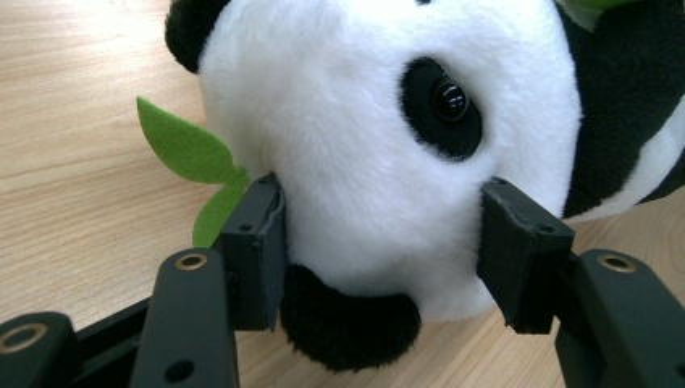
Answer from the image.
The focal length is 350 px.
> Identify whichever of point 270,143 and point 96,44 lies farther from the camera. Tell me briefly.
Point 96,44.
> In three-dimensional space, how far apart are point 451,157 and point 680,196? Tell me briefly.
Roughly 12.5 in in a straight line.
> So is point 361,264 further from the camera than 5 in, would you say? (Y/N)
N
